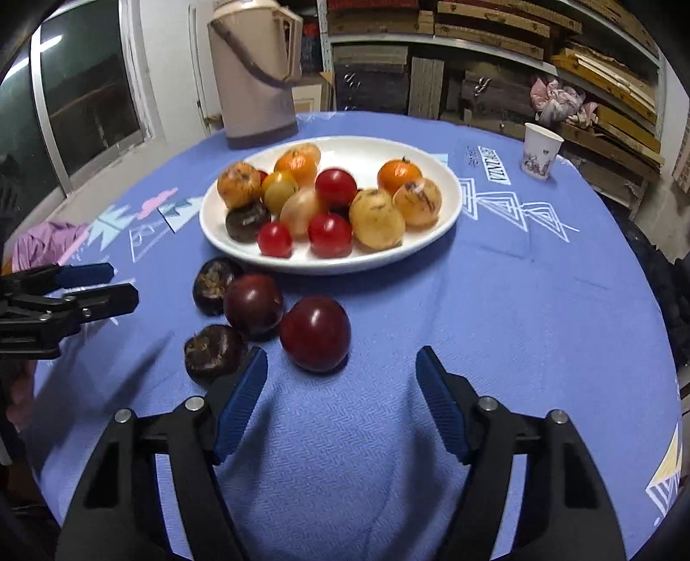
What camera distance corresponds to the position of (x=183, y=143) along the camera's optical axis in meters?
1.159

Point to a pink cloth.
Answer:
[48,242]

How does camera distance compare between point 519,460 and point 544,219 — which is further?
point 544,219

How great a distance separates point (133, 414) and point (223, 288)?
12.4cm

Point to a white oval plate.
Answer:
[428,231]

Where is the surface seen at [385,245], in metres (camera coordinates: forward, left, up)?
(0.191, -0.032, 0.028)

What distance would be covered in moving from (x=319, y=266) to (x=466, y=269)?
121mm

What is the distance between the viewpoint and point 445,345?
156 millimetres

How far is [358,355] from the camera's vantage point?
157 millimetres

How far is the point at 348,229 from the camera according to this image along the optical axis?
19.2cm

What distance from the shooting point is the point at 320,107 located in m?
1.159

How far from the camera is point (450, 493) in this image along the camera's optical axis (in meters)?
0.096

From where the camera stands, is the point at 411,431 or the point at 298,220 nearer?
the point at 411,431

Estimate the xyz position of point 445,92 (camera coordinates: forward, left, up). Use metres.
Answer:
(1.097, -0.577, 1.063)

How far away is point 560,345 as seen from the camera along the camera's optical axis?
142 millimetres

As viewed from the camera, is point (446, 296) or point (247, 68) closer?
point (446, 296)

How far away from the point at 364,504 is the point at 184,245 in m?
0.278

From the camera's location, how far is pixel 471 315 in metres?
0.169

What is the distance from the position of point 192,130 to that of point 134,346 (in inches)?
60.81
